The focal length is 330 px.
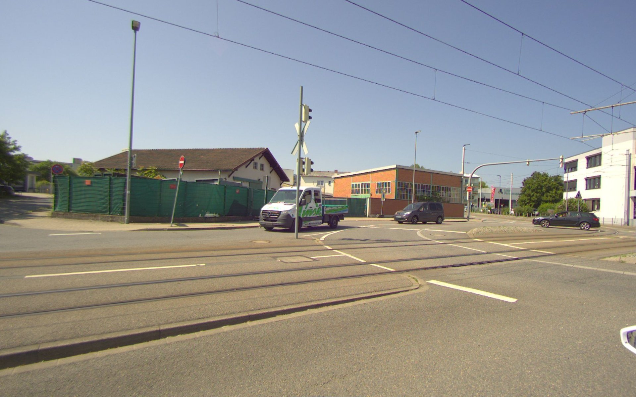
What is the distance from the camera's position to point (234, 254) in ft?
25.9

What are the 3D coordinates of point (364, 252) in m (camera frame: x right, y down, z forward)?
(1.23, 1.36, 8.98)

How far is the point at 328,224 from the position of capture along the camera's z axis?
2012 cm

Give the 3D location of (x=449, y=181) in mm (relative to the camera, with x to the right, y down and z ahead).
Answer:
(16977, -2441, 43091)

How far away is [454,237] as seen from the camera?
1436cm

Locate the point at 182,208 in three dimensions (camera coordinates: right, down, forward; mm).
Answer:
(-7517, 407, 17692)

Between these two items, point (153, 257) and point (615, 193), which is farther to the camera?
point (615, 193)

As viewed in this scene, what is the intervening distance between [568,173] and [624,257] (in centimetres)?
6232

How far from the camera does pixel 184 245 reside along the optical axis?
30.3 ft

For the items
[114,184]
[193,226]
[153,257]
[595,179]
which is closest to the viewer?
[153,257]

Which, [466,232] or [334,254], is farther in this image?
[466,232]

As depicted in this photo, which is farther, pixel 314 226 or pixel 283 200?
pixel 314 226

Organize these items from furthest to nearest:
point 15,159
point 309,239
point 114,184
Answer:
point 15,159 → point 114,184 → point 309,239

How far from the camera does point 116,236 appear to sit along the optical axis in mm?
11579

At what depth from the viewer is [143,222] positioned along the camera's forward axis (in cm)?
1559

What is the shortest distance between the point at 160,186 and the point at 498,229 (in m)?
19.2

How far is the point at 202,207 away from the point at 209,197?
74 centimetres

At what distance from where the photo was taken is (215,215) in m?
20.4

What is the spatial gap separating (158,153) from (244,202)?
25.9m

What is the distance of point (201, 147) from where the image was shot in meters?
42.0

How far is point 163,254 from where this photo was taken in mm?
7714

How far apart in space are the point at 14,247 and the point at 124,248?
3268 mm

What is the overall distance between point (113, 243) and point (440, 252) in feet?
32.2
